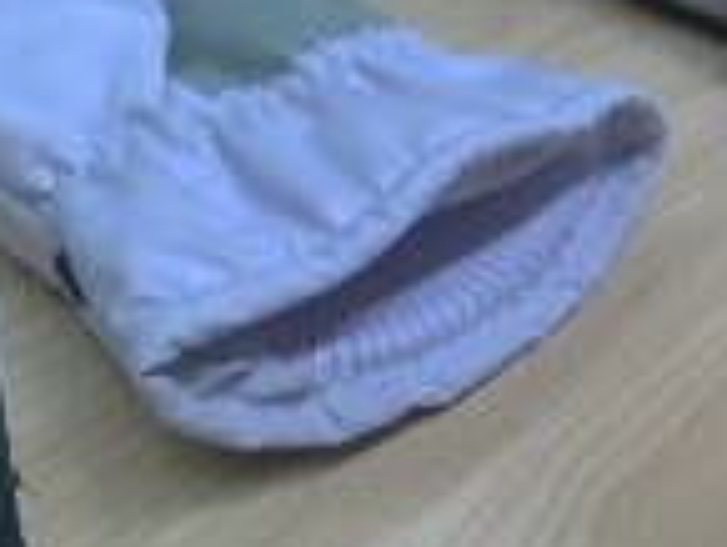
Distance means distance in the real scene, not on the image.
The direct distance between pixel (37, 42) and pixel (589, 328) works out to 12 centimetres.
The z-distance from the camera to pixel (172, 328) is 15 centimetres.
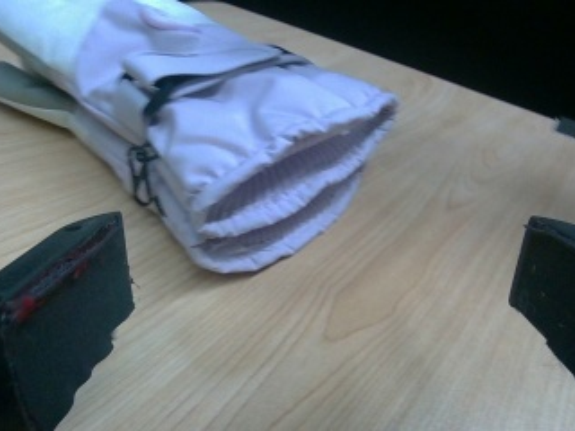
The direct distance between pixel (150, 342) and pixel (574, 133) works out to 40 centimetres.
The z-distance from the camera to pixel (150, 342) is 14 centimetres.
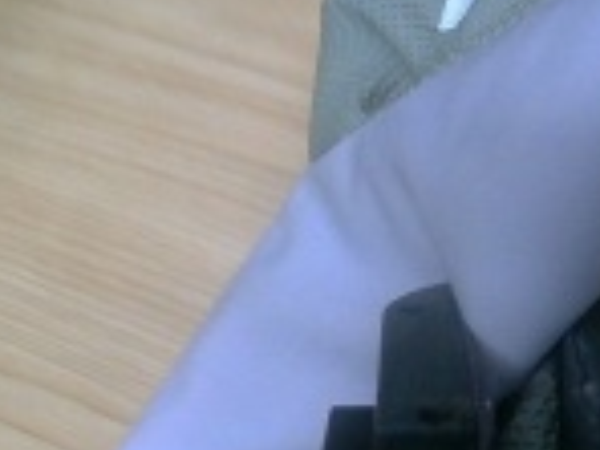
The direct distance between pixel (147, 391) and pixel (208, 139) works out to 6 centimetres.
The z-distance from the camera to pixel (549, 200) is 8 centimetres.
